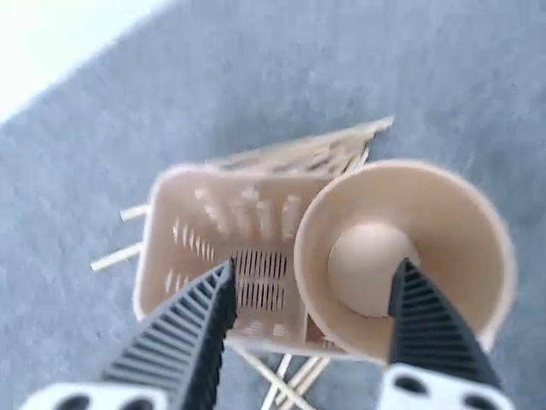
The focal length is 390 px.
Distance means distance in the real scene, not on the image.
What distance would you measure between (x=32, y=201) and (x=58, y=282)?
0.07 m

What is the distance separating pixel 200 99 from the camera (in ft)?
1.03

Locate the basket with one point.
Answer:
[213,217]

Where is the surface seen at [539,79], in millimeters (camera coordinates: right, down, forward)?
(228, -99, 319)

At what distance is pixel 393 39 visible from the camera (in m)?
0.32

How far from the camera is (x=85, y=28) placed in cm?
32.2

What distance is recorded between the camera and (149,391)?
0.242ft

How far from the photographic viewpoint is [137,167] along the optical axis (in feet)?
1.00

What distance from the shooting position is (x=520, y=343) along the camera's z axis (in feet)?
0.94

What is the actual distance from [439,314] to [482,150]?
0.26 metres

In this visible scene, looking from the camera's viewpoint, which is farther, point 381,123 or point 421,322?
point 381,123

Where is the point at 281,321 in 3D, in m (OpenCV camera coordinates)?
(0.013, 0.089, 0.286)

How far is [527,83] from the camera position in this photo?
1.046 feet

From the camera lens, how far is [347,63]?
31.9 centimetres

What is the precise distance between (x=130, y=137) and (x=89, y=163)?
3.8cm

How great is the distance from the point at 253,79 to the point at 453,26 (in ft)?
0.57

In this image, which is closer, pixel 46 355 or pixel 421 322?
pixel 421 322

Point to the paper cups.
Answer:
(374,260)
